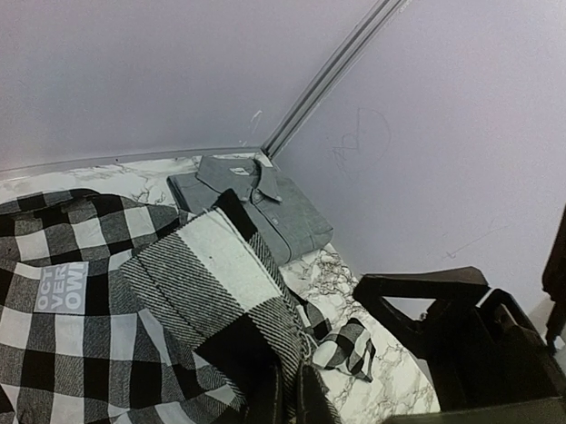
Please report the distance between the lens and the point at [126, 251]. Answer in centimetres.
36.3 cm
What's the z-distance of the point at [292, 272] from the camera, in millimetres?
517 mm
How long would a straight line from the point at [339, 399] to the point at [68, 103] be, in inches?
22.6 in
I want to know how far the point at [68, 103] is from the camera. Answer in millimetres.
328 mm
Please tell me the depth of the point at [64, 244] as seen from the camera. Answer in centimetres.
30.4 cm
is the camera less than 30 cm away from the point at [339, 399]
No
